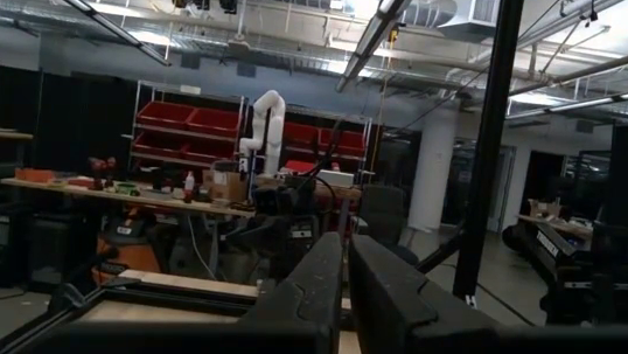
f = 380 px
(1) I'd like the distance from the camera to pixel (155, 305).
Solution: Around 0.728 m.
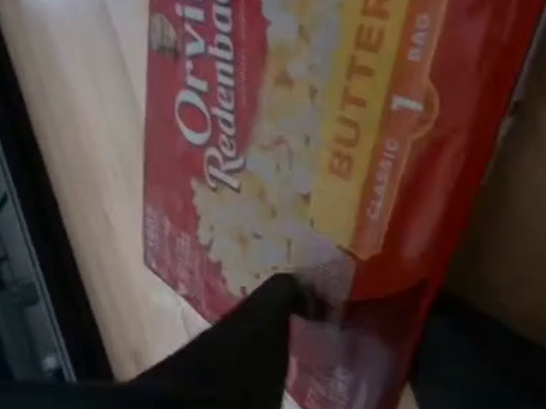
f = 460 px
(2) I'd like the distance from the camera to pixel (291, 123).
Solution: Around 0.096 m.
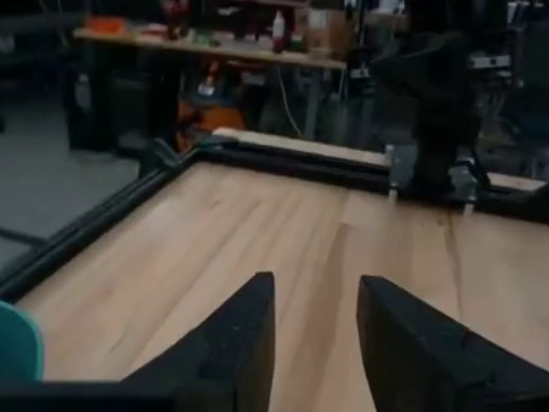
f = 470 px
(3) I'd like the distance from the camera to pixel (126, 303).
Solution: Around 0.416 m.
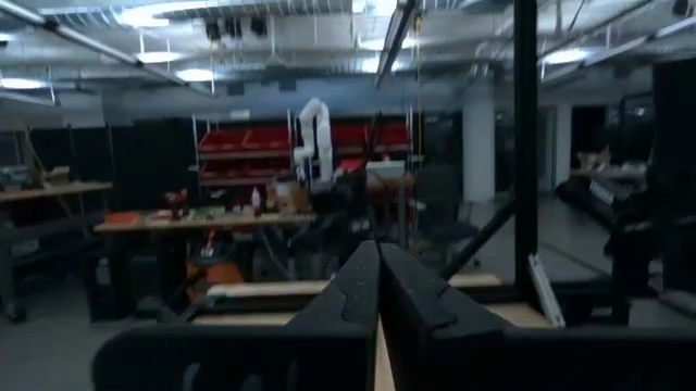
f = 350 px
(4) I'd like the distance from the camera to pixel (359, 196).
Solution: Around 0.668 m.
